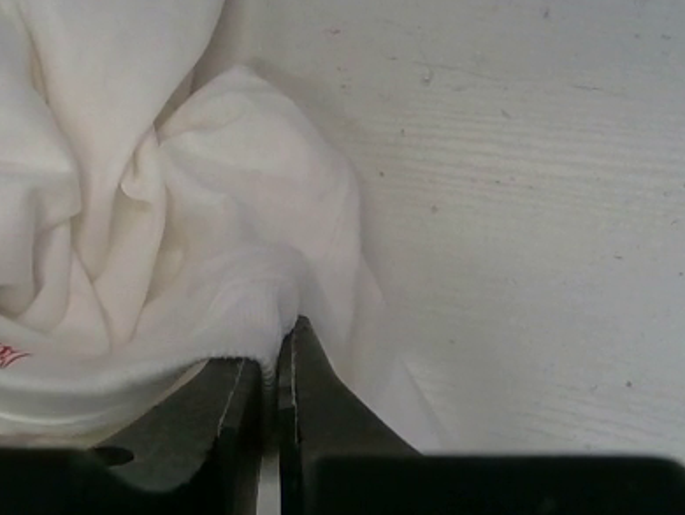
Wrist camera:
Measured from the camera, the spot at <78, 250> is 24.0 centimetres away.
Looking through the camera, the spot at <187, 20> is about 25.8 centimetres away.
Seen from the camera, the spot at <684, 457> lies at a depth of 24.7 centimetres.
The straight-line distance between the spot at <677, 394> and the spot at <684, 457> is 2.3 centimetres.
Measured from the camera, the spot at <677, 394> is 24.6 centimetres away.
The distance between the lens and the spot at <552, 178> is 25.1 centimetres.
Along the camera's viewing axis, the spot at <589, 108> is 24.8 centimetres out.
